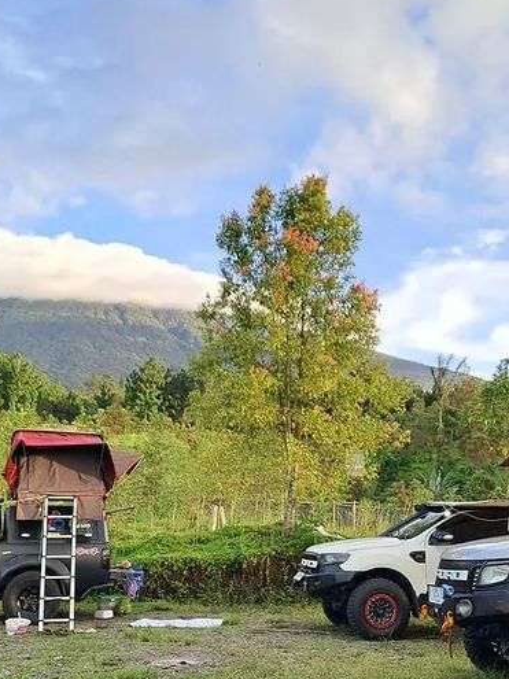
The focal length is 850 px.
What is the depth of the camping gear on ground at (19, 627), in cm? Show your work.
Edges: (4, 626), (29, 626)
Physical span ≈ 29.0 cm
Span in the image = 29 - 4 = 25 px
Distance from the camera = focal length * physical span / span in the image = 850 * 29.0 / 25 = 986.0 cm
